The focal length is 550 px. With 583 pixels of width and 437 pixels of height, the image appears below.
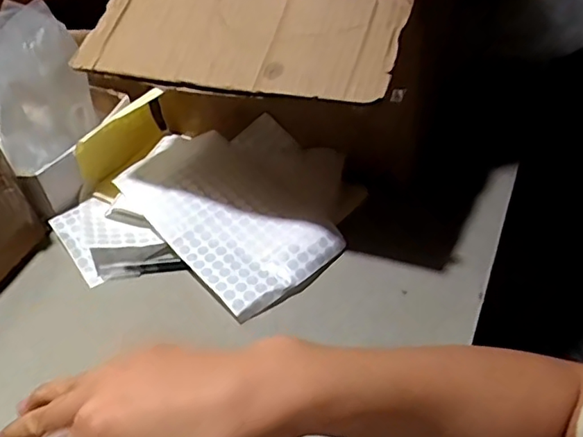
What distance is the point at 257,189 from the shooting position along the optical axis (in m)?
0.54

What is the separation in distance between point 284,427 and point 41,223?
386mm

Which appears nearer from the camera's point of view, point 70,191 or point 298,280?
point 298,280

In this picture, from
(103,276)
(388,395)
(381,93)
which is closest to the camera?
(388,395)

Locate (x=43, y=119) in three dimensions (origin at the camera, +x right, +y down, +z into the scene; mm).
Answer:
(-277, -110, 616)

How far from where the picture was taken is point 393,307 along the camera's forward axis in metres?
0.46

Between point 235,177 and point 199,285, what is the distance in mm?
125

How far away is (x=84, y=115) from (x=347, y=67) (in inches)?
11.37

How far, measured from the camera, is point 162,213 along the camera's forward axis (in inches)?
20.69

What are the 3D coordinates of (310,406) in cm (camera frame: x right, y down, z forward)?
(0.9, 9.3, 27.4)

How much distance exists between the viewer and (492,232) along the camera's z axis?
0.51 m

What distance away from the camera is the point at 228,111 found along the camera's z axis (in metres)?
0.59

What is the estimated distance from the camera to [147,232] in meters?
0.53

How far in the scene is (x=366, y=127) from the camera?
527 mm

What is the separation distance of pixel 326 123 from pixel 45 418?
0.36m

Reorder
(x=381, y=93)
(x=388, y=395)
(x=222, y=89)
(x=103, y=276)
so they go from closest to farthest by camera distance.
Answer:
(x=388, y=395), (x=381, y=93), (x=222, y=89), (x=103, y=276)

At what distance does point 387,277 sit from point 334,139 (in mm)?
154

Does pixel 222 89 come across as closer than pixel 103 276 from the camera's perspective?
Yes

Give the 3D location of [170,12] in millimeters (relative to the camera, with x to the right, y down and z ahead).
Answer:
(-109, -185, 495)

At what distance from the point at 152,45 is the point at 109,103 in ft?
0.58

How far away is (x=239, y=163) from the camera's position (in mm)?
568

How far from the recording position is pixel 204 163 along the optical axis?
56.7 centimetres

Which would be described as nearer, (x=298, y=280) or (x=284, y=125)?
(x=298, y=280)
